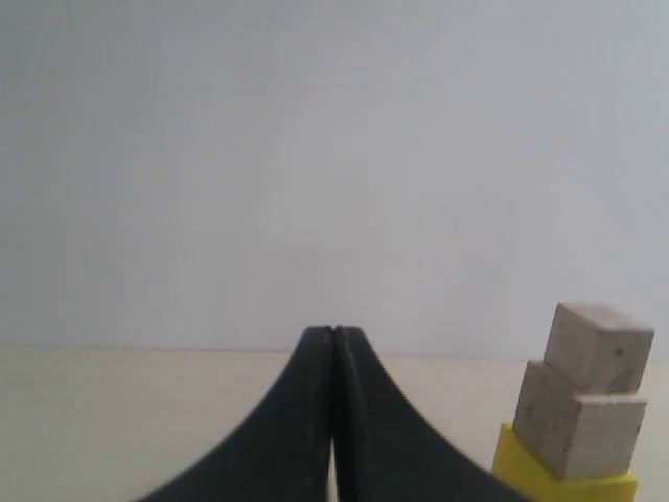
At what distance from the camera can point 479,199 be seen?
740 millimetres

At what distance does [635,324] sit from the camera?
309mm

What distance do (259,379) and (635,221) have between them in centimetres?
61.6

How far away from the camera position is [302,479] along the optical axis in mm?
62

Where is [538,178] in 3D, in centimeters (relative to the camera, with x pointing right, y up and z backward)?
(30.0, 7.2, -75.2)

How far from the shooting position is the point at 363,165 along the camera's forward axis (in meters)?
0.690

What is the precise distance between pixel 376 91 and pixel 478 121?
15.2 cm

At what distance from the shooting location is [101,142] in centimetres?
61.5

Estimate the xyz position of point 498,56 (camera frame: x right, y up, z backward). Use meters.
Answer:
(0.221, 0.228, -0.693)

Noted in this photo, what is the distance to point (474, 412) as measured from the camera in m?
0.646

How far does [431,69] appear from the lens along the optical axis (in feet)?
2.224

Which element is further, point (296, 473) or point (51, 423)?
point (51, 423)

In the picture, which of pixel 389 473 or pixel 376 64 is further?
pixel 376 64

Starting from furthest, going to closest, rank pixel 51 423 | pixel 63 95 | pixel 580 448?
1. pixel 63 95
2. pixel 51 423
3. pixel 580 448

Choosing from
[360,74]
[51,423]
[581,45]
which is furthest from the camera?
[581,45]

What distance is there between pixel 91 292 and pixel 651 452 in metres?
0.709

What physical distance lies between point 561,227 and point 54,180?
69.6 centimetres

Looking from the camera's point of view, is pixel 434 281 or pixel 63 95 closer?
pixel 63 95

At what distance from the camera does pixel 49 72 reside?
58.7cm

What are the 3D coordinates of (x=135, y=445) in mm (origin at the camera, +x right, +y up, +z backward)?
(-187, -206, -494)

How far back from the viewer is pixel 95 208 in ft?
2.067

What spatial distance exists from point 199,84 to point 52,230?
0.817 feet

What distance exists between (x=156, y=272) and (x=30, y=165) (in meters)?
0.189
